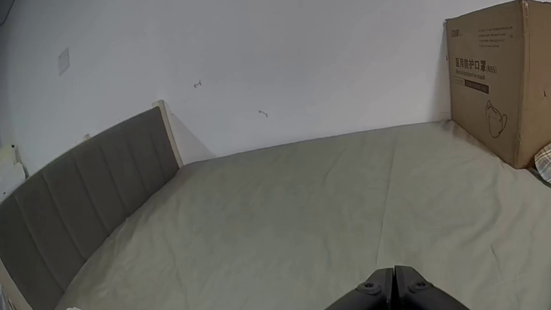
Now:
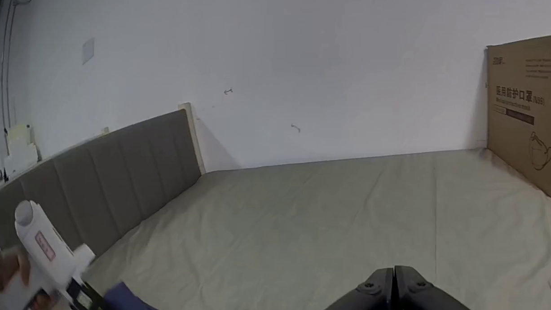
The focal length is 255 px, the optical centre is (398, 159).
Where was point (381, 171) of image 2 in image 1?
[344, 148]
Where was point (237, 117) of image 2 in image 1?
[208, 108]
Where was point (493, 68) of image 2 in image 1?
[452, 41]
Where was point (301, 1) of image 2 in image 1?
out of view
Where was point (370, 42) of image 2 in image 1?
[328, 24]
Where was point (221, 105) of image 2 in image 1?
[192, 99]
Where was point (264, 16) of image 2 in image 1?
[226, 9]
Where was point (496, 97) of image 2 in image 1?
[456, 69]
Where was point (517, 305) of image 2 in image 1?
[456, 268]
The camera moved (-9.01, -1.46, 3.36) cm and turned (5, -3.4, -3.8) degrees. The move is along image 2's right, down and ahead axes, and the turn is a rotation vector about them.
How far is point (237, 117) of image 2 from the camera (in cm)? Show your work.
Same point in image 1: (208, 108)
Lens distortion: too large to triangulate
Estimated depth ≈ 106.5 cm
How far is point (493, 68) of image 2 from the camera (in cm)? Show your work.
Same point in image 1: (452, 41)
Lens distortion: too large to triangulate
Estimated depth ≈ 103.8 cm
